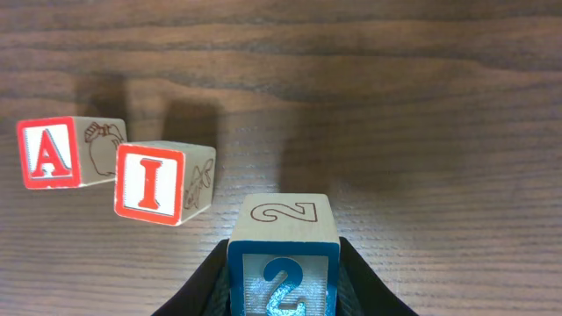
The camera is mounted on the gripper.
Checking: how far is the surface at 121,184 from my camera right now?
The camera is separated from the surface at 121,184 by 0.113 m.

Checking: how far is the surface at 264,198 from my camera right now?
The camera is separated from the surface at 264,198 by 0.100 m.

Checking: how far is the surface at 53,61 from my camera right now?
The camera is separated from the surface at 53,61 by 0.151 m.

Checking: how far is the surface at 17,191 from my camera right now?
The camera is separated from the surface at 17,191 by 0.162 m.

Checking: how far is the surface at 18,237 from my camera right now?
The camera is separated from the surface at 18,237 by 0.164 m.

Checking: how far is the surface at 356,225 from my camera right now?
The camera is separated from the surface at 356,225 by 0.128 m.

